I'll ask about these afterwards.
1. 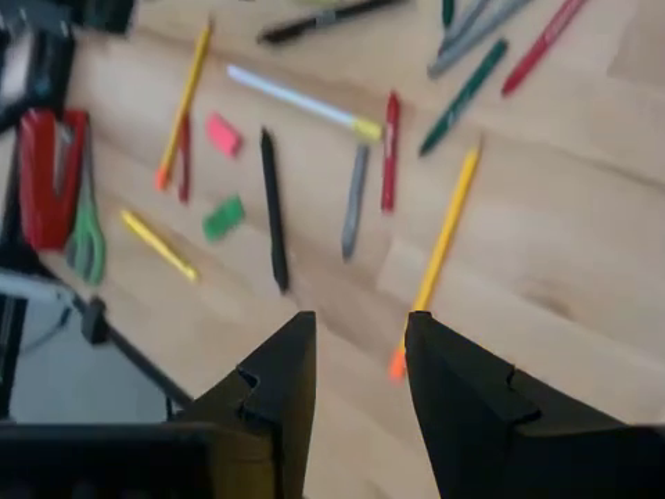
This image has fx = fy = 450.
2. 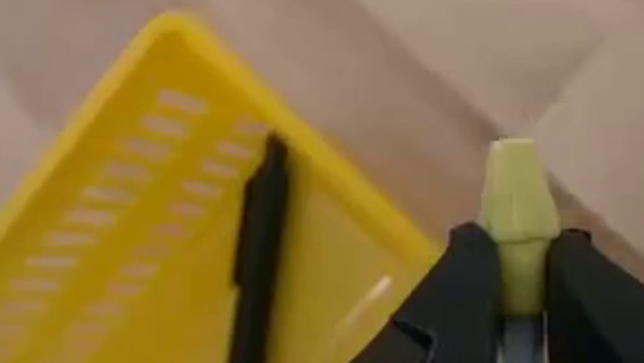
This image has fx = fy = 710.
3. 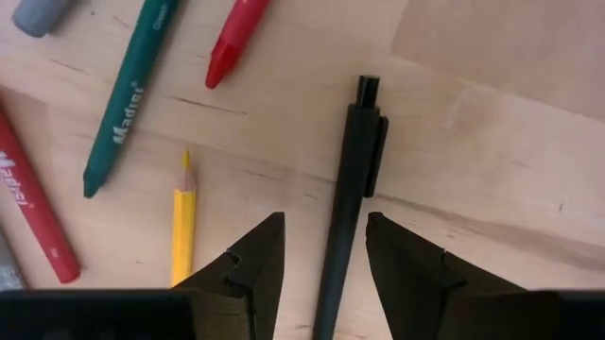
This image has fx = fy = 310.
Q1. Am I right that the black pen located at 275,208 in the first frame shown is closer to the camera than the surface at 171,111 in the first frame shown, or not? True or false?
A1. true

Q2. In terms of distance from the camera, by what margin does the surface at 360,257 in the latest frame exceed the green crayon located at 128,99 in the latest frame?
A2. The surface at 360,257 in the latest frame sits 0.030 m further back.

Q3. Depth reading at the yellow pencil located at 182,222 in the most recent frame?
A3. 0.115 m.

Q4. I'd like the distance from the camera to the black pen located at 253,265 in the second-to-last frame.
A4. About 0.196 m from the camera.

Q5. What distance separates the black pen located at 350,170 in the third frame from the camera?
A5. About 0.104 m.

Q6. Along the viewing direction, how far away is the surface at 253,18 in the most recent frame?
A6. Approximately 0.086 m.

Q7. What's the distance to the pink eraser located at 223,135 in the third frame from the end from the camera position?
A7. It's roughly 0.420 m from the lens.

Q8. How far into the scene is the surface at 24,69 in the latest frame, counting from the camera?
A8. Depth: 0.099 m.

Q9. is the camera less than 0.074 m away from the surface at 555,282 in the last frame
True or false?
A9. false

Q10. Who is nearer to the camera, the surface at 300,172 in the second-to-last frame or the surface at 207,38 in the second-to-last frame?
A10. That would be the surface at 207,38 in the second-to-last frame.

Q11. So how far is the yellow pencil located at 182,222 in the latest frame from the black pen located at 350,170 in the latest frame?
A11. Best guess: 0.065 m.

